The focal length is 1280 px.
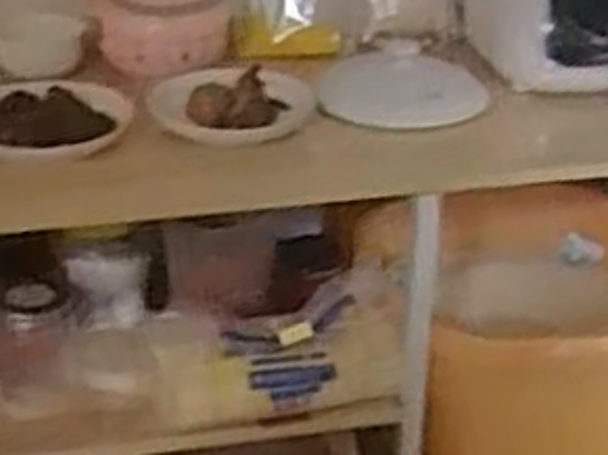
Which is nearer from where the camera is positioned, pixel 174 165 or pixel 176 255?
pixel 174 165

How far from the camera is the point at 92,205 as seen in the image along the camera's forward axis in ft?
3.665

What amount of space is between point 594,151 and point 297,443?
40.8cm

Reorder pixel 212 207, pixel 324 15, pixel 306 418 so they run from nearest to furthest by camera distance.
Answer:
pixel 212 207 → pixel 306 418 → pixel 324 15

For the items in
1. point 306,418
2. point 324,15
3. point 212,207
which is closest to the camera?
point 212,207

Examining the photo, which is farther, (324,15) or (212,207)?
(324,15)

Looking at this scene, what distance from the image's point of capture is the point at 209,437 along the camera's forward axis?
126.4 cm

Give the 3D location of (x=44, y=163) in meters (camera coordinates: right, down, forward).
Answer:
(-0.243, -0.060, 1.185)

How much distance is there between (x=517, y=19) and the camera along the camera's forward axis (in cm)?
145.7

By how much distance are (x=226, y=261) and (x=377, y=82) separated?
0.826 feet

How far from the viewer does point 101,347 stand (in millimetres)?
1254

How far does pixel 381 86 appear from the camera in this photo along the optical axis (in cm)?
130.8

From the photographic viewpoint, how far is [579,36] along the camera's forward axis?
1317 mm

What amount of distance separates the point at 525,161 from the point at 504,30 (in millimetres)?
285

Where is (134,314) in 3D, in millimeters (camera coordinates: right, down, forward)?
(-174, 89, 1309)

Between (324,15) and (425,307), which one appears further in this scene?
(324,15)

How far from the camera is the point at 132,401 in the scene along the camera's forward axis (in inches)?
49.61

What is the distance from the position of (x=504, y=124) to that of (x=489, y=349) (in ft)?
0.754

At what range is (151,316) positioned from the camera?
1.281 metres

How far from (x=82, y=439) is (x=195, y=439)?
0.111 meters

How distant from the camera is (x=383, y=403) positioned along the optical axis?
1.308m

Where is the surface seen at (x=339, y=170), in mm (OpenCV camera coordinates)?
(33, -54, 1199)

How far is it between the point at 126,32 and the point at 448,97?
0.340 metres
